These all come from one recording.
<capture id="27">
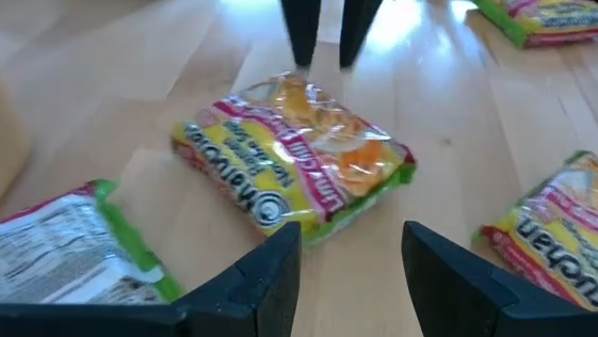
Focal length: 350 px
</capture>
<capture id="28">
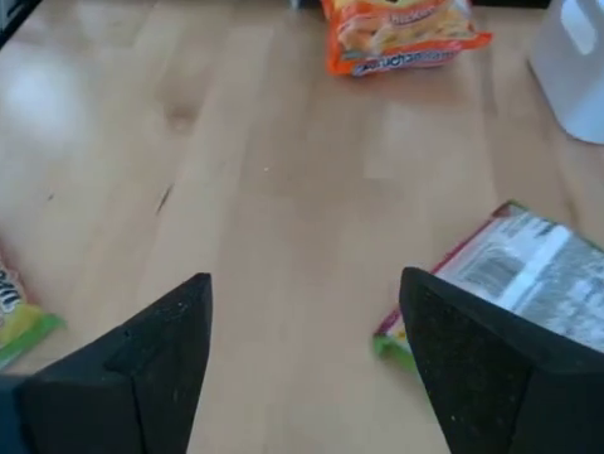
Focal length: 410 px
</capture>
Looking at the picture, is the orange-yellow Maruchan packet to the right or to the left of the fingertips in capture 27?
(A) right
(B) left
A
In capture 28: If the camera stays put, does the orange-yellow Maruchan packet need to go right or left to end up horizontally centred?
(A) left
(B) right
A
